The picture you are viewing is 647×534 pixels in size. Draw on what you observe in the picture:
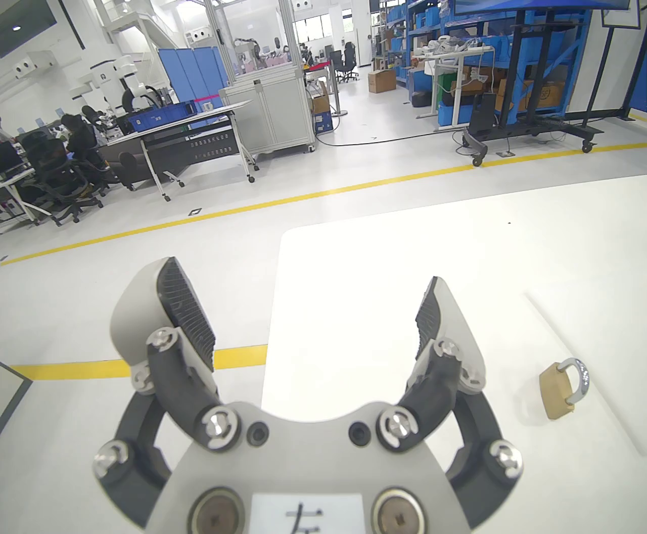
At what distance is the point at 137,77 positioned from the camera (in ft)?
8.838

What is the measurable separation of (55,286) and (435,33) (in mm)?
5756

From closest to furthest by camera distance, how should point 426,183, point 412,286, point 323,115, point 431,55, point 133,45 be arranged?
1. point 412,286
2. point 426,183
3. point 431,55
4. point 323,115
5. point 133,45

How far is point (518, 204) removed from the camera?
435 millimetres

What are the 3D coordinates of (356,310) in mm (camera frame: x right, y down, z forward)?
(59, 61, 338)

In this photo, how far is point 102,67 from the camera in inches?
102.99

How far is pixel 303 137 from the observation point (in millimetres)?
2933

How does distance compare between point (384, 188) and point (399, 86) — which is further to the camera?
point (399, 86)

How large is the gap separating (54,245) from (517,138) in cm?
497.6

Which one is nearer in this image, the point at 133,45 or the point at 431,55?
the point at 431,55

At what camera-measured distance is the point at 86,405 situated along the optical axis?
1089 millimetres

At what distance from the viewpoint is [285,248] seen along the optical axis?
0.462 meters

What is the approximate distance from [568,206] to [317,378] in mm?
536

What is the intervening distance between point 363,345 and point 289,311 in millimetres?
117

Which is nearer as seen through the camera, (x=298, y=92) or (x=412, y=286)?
(x=412, y=286)

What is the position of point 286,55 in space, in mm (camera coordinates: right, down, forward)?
(-307, -2386, 2608)

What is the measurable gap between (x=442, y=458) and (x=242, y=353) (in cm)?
107.6

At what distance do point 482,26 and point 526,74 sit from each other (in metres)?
1.663

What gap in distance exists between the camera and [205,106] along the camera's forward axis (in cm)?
247.8

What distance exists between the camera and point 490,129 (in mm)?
2015

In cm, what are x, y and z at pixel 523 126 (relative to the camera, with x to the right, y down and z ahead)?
(187.1, -125.7, 200.5)

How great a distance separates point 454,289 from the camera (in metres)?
0.333

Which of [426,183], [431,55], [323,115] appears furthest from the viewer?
[323,115]
